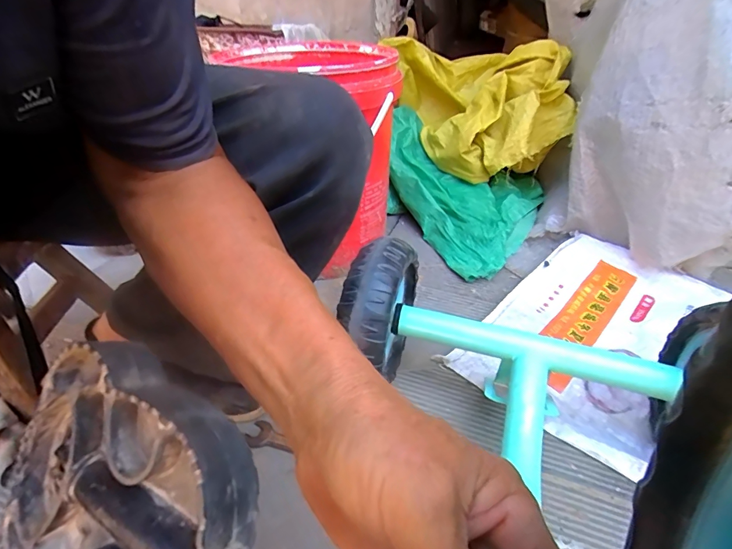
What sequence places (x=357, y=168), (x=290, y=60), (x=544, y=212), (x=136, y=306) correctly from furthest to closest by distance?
1. (x=544, y=212)
2. (x=290, y=60)
3. (x=136, y=306)
4. (x=357, y=168)

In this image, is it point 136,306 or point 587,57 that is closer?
point 136,306

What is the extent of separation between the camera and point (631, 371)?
1.423 ft

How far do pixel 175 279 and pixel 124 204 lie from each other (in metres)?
0.077

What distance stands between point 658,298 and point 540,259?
20.6 centimetres

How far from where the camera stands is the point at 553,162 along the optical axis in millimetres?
961

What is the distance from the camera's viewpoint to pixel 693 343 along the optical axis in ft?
1.472

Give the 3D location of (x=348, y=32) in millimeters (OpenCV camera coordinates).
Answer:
(-40, -558, 931)

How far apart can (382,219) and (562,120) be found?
467 millimetres

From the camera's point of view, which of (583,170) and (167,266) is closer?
(167,266)

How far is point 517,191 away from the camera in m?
0.928

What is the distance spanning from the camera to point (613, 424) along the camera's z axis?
511mm

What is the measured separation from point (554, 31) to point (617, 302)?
593mm

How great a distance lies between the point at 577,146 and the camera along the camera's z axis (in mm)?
774

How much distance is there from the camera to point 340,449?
0.152 meters

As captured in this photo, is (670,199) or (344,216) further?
(670,199)

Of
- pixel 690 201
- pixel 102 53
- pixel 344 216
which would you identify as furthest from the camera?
pixel 690 201

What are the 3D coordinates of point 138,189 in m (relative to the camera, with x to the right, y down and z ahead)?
(-0.149, -0.056, 0.264)

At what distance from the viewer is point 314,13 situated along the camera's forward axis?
3.108 feet

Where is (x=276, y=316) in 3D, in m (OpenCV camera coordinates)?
(-0.047, 0.022, 0.212)

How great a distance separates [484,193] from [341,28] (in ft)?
1.658

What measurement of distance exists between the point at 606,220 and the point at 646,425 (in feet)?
1.400

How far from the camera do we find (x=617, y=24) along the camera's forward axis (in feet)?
2.179
